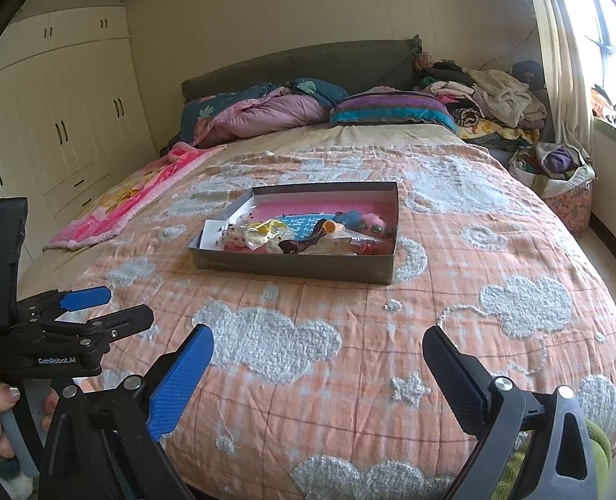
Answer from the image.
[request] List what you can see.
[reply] There is a bed, a patterned quilt, an open box of small items, a pink blanket, pillows or folded bedding, a pile of clothes, a white wardrobe, a curtain, a window and gripper jaws.
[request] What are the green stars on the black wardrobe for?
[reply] The wardrobe is white and has no green stars on it.
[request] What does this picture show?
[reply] A gripper is held over a bed with a cloud-patterned quilt, on which sits an open box of small items, in a bedroom with white wardrobes and a pile of clothes.
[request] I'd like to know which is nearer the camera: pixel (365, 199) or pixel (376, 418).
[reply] Pixel (376, 418) is closer.
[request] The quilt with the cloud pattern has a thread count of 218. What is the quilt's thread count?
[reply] 218
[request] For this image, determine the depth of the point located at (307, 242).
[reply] It's roughly 33.9 centimetres from the lens.
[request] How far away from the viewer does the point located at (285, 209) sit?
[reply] Its depth is about 49.8 centimetres.
